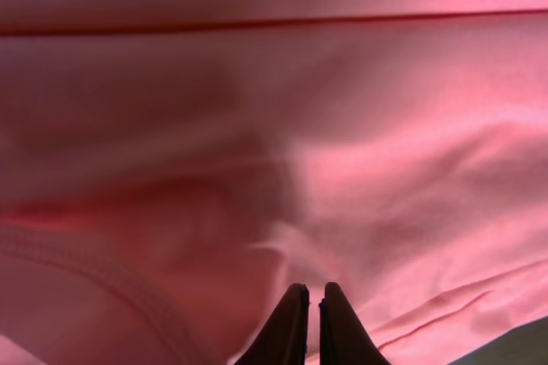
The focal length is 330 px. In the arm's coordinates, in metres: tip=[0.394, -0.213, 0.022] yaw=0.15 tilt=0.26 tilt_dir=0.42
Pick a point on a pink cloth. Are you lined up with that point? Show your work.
Pink cloth: pixel (385, 156)
Spot straight below the gripper: (294, 264)
Gap right in the image ≈ 0.030 m
Gap up in the image ≈ 0.036 m
Image right, in the arm's axes = (cos(yaw), sin(yaw)) = (cos(0.15), sin(0.15)) = (0.989, 0.149)
Image up, in the arm's axes = (-sin(yaw), cos(yaw)) = (-0.149, 0.989)
Move = gap right × image right + gap up × image up = 0.030 × (0.989, 0.149) + 0.036 × (-0.149, 0.989) = (0.024, 0.040) m
Goal = tip + move = (0.394, -0.213) + (0.024, 0.040) = (0.418, -0.173) m
Length of the move = √(0.024² + 0.040²) = 0.047 m
Lined up (within 0.02 m)? 0.047 ≥ 0.02, so no
